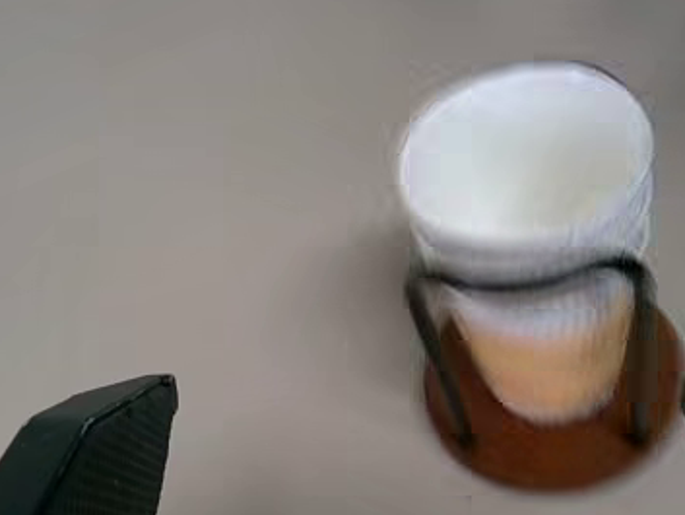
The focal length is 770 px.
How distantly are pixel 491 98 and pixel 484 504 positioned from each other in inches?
6.00

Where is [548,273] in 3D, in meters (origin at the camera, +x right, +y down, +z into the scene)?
(0.059, 0.005, 0.221)

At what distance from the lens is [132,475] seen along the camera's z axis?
0.272ft

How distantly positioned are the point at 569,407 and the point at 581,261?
0.092 metres

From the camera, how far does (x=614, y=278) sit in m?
0.228

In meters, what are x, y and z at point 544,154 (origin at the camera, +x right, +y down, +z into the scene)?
(0.063, -0.032, 0.244)

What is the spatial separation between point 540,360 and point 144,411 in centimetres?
20.0

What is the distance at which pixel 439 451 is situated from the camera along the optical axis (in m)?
0.310

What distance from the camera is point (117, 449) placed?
7.8 cm

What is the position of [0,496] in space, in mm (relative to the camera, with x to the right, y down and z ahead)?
(-30, 21, 65)

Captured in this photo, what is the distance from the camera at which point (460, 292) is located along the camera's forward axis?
0.244 metres

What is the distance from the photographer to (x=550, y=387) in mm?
278

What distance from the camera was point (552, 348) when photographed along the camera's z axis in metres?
0.255

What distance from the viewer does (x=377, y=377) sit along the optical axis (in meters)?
0.339

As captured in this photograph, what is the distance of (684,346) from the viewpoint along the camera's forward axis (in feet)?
1.007

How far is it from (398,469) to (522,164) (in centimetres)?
13.6

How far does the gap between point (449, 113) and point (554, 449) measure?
5.32 inches
